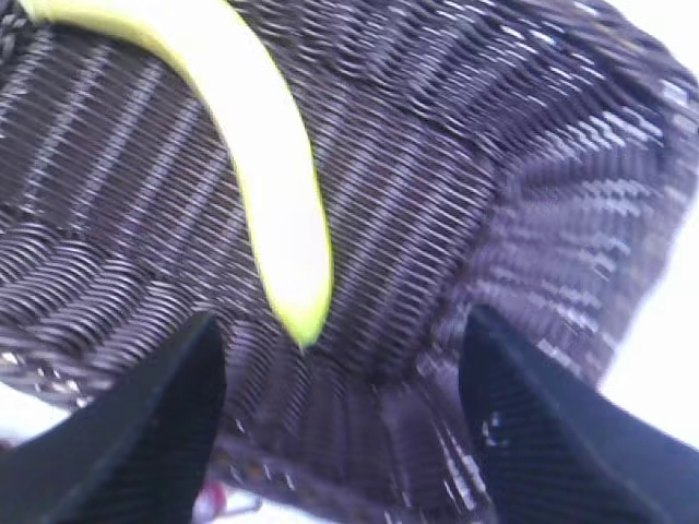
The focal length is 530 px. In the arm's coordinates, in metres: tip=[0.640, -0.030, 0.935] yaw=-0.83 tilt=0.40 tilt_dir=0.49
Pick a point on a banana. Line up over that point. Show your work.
Banana: pixel (204, 40)
Where the gripper would land: (310, 279)
Offset right in the image ≈ -0.047 m
Offset up in the image ≈ 0.111 m
Image right, in the arm's axes = (cos(yaw), sin(yaw)) = (cos(-0.83), sin(-0.83)) = (0.675, -0.738)
Image up, in the arm's axes = (-sin(yaw), cos(yaw)) = (0.738, 0.675)
Move = offset right * image right + offset up * image up = -0.047 * (0.675, -0.738) + 0.111 * (0.738, 0.675) = (0.050, 0.110) m
Target = tip + move = (0.640, -0.030) + (0.050, 0.110) = (0.690, 0.080) m
Length of the move = sqrt(0.050^2 + 0.110^2) = 0.121 m
Lined up before moving (within 0.02 m)? 0.121 >= 0.02, so no
